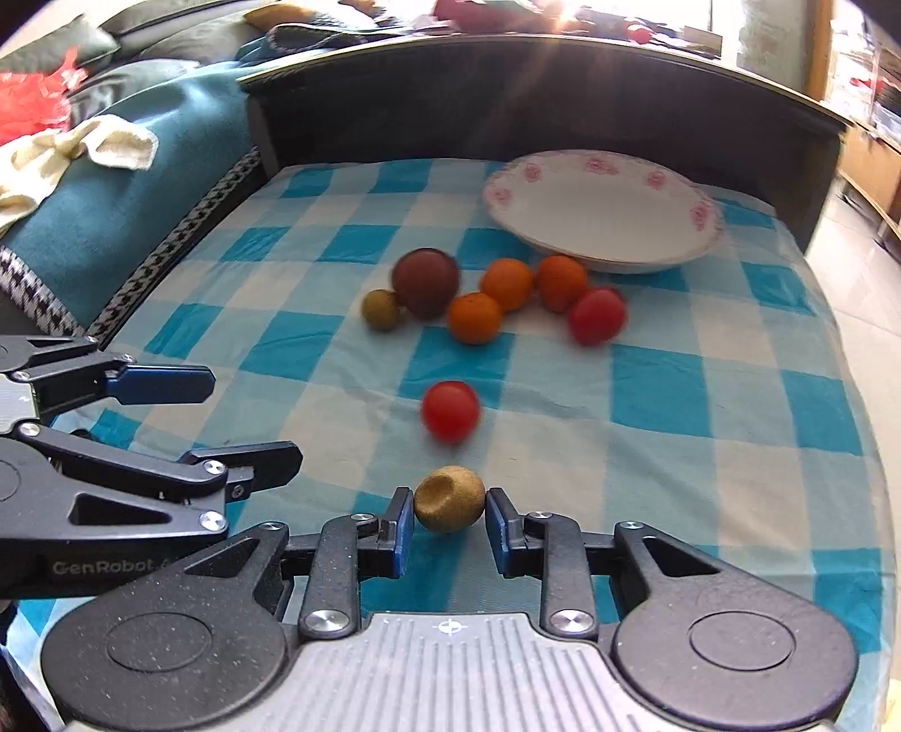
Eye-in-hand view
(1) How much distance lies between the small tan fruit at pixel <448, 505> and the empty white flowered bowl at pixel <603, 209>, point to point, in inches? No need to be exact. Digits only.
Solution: 11
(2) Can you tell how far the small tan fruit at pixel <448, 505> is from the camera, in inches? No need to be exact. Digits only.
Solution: 5
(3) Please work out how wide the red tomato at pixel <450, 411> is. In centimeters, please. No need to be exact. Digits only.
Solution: 3
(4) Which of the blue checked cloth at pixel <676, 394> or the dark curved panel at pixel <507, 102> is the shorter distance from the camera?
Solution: blue checked cloth
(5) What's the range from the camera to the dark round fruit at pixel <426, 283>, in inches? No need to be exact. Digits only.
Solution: 9
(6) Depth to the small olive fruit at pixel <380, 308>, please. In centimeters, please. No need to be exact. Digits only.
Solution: 23
